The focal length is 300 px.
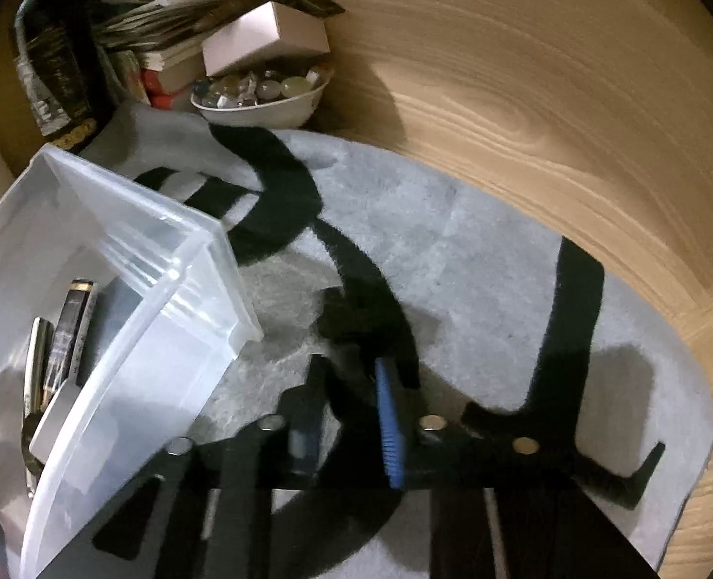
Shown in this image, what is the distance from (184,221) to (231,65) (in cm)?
17.9

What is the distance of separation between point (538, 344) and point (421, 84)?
202mm

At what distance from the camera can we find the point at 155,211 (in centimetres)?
6.9

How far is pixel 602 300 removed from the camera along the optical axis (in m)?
0.155

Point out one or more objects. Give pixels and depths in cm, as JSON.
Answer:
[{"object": "wooden wall", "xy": [553, 88], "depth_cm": 14.3}, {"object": "bin", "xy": [110, 240], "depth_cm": 13.2}]

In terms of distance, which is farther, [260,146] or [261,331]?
[260,146]

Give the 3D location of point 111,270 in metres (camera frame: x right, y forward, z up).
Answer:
(-0.146, 0.138, 0.012)

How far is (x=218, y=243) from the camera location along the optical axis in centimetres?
7.1

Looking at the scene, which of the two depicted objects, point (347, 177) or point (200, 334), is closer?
point (200, 334)

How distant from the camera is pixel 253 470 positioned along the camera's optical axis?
0.059 meters

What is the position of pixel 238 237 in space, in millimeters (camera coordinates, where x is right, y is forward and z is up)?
(-65, 157, 29)

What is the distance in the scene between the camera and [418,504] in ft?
0.339

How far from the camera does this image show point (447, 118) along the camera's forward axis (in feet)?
0.677

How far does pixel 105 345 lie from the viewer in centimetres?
11.7

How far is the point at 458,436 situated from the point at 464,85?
226 millimetres

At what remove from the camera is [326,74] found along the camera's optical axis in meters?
0.185

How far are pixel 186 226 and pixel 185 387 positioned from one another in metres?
0.085

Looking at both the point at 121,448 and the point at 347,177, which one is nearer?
the point at 121,448
